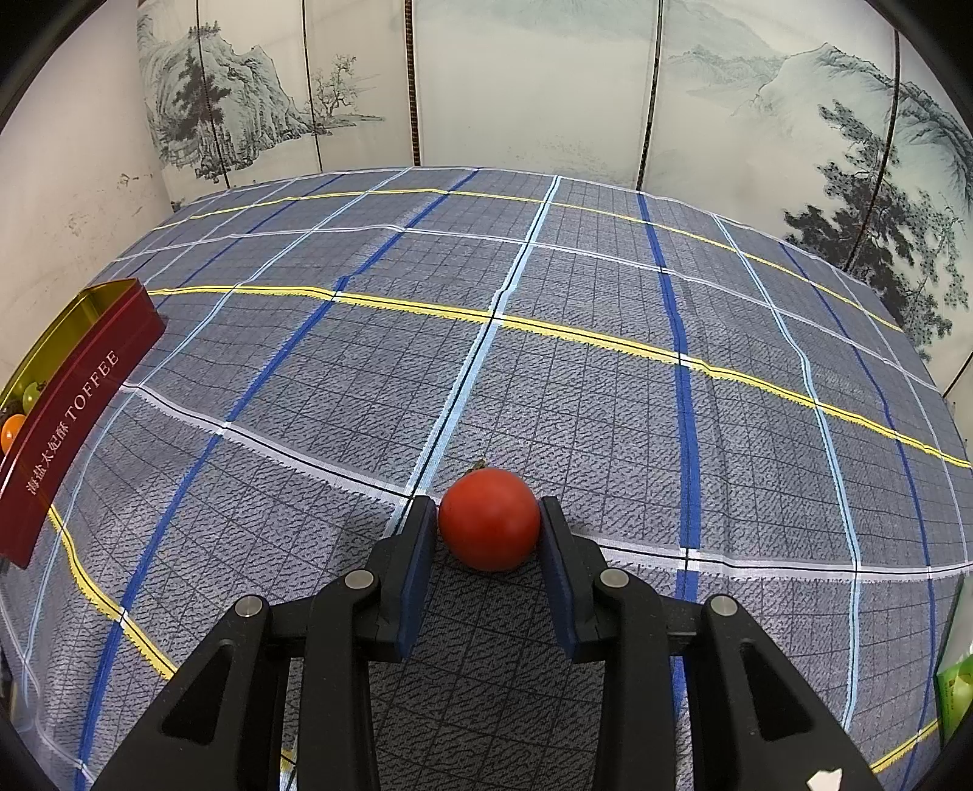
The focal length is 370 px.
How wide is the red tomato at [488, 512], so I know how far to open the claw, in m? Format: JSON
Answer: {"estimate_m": 0.030}
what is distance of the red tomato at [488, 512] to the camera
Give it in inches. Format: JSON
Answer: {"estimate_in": 4.0}
